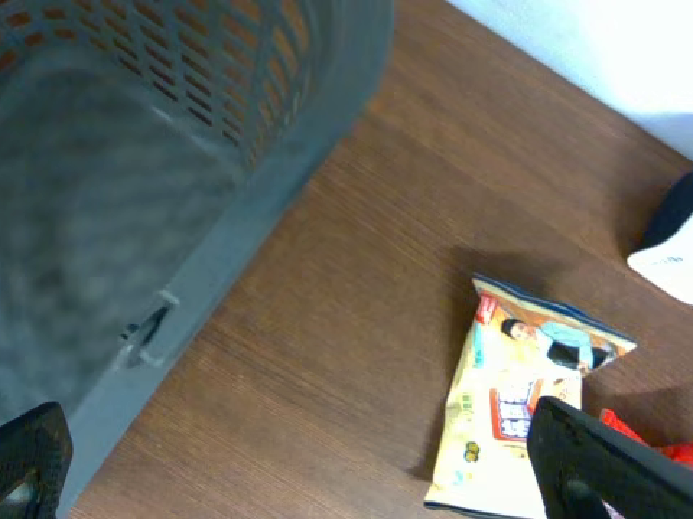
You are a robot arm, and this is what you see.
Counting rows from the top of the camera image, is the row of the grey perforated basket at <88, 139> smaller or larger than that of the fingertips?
smaller
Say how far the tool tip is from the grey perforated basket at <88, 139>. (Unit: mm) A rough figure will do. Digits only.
376
